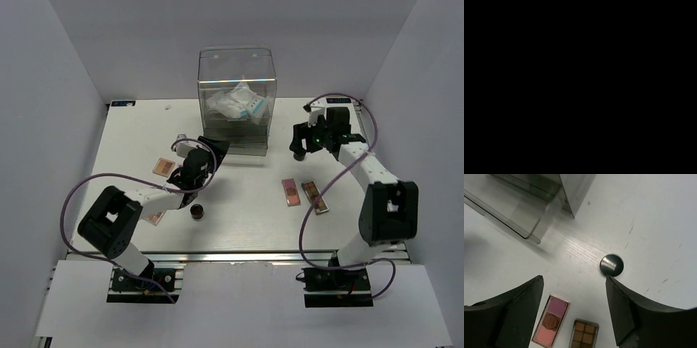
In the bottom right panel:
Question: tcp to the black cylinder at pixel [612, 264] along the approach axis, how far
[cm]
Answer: Roughly 10.1cm

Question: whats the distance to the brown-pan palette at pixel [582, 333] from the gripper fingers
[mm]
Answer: Roughly 192mm

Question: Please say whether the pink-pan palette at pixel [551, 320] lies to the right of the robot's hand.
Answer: No

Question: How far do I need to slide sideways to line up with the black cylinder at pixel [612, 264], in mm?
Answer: 70mm to the right

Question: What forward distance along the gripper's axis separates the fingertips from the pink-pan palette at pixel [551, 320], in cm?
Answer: Roughly 1.2cm

